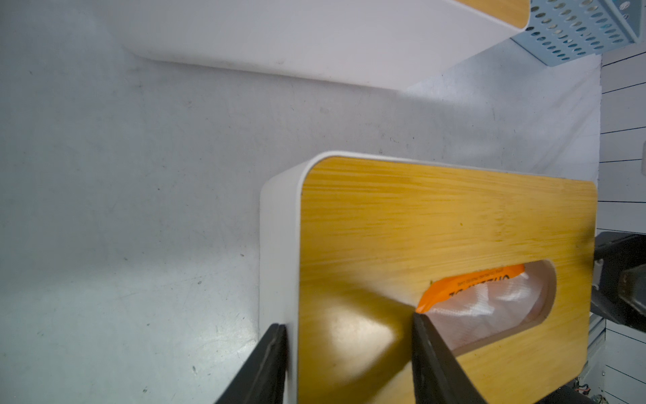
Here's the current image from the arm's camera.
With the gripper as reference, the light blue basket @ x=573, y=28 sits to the right.
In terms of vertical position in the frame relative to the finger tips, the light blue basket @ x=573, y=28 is further up.
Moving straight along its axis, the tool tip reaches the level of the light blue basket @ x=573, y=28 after 0.245 m.
